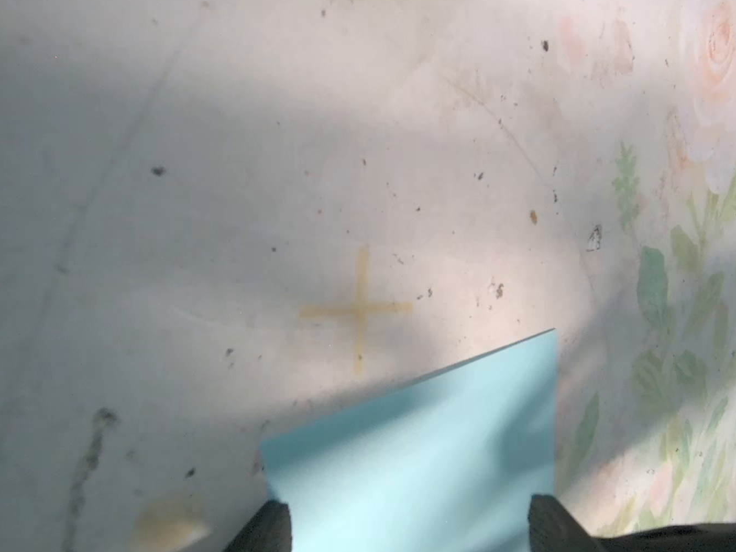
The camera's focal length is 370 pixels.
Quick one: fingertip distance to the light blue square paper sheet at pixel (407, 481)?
25 millimetres
